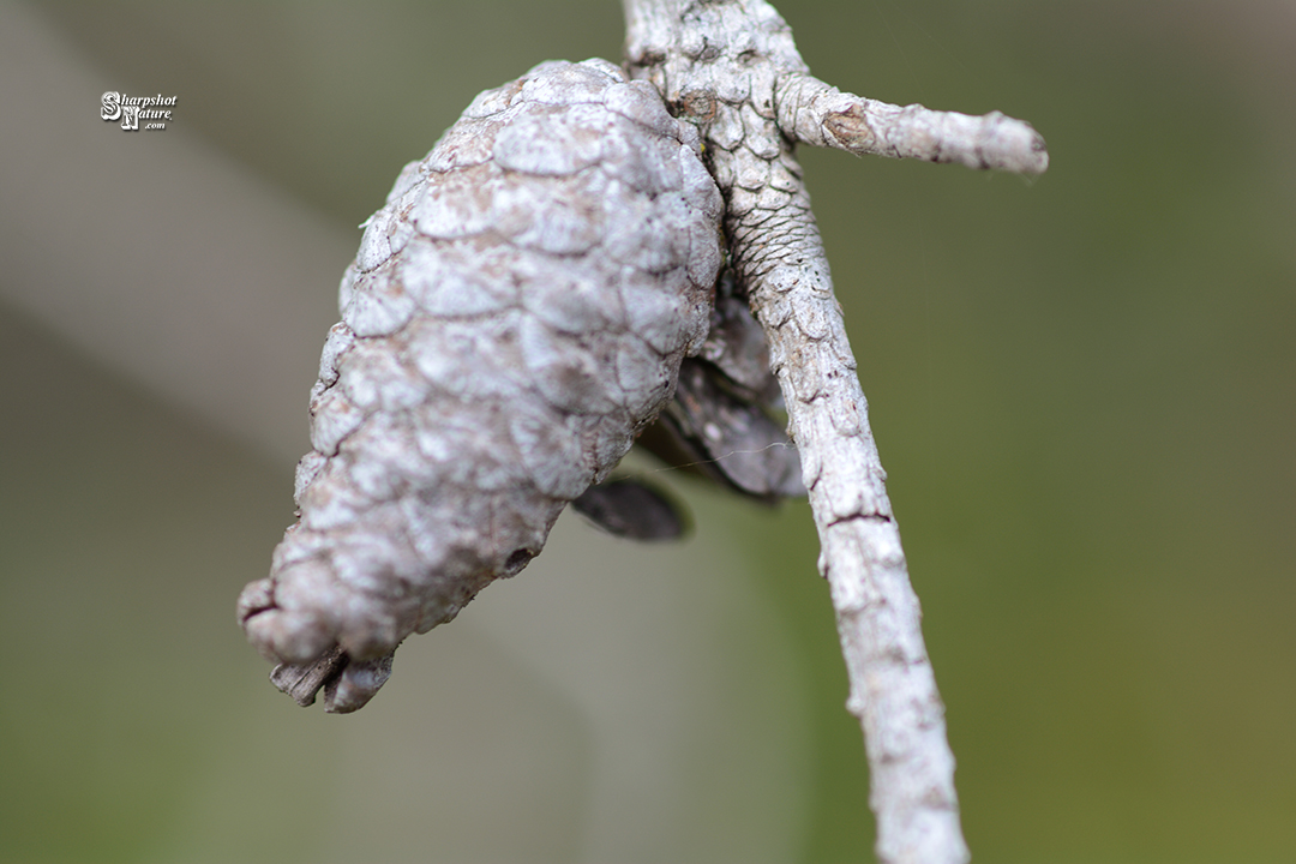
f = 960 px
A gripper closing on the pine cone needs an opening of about 2.8 centimeters.
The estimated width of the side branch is 0.4 centimeters.
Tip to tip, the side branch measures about 2.3 centimeters.
